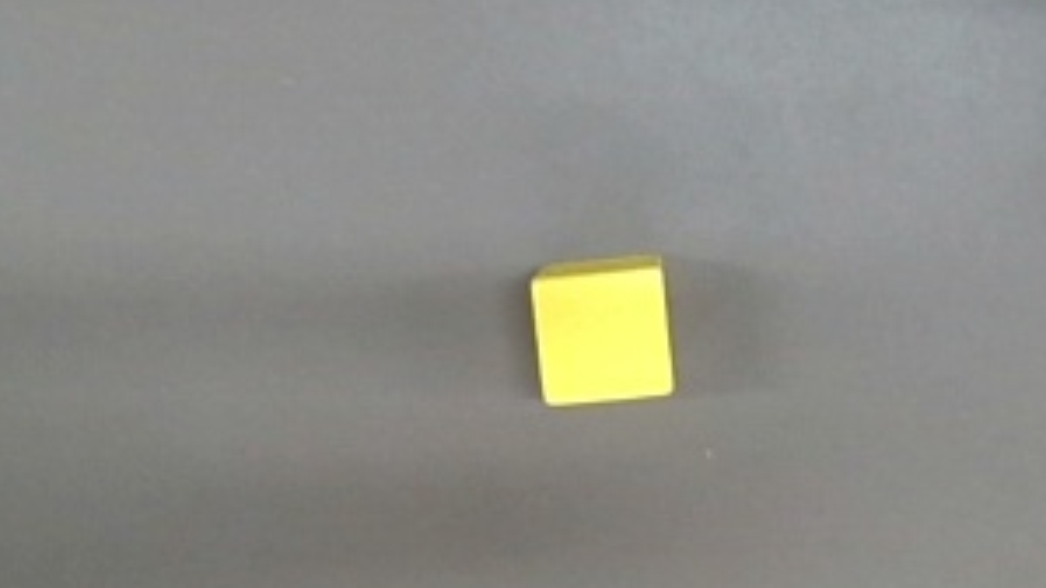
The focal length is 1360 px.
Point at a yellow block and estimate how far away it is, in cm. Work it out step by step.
Location: (603, 309)
Edge pixels: (596, 264), (609, 400)
Span in the image = √((609 - 596)² + (400 - 264)²) = 137 px
True span ≈ 5.2 cm
Depth = focal length × true span / span in the image = 1360 × 5.2 / 137 = 51.6 cm
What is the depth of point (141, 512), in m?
0.57
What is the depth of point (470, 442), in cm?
56.7
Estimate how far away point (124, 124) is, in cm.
54.8
